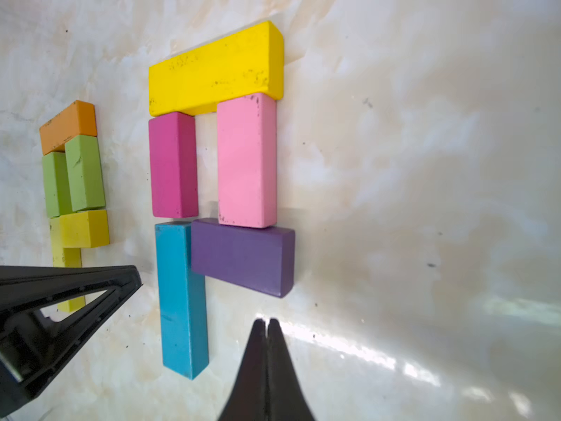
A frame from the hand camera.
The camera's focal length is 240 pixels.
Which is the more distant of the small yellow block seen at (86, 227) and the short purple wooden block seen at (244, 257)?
small yellow block

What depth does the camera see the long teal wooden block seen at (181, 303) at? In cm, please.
14.4

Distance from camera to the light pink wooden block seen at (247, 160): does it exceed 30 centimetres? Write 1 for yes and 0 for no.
0

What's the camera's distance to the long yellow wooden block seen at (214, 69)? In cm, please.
12.2

